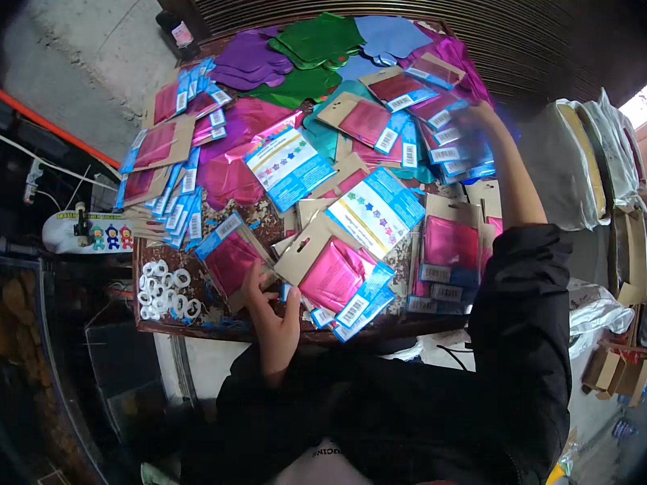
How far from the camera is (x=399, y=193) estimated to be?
0.407 meters

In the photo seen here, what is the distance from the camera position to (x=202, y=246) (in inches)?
17.42

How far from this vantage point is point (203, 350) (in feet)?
3.658

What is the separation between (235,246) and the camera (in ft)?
1.431

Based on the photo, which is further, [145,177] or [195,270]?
[195,270]

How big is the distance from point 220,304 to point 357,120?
0.434 metres

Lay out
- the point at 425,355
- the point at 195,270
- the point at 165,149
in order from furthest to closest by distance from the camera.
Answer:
the point at 425,355 → the point at 195,270 → the point at 165,149

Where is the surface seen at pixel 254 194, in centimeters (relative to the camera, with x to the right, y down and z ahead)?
(-12.7, -9.0, 44.7)

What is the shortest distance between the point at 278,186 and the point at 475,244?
364mm

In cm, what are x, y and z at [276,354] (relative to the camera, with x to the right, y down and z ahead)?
(-6.5, 15.6, 31.8)

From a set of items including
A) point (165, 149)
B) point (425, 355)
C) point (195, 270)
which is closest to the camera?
point (165, 149)

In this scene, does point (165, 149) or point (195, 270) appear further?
point (195, 270)

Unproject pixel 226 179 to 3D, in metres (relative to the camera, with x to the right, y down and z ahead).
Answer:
(-0.189, -0.123, 0.450)

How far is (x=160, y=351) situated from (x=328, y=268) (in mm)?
1155

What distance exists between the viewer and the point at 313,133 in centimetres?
45.2

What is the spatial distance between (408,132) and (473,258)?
0.266 metres

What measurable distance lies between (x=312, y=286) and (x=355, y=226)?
4.49 inches

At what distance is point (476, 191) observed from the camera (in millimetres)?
414

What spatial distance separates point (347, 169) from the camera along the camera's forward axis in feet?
1.417

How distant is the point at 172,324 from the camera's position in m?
0.428

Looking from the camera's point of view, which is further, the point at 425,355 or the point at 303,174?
the point at 425,355

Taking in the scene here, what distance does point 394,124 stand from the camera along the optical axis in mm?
426

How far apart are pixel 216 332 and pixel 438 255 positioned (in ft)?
1.380
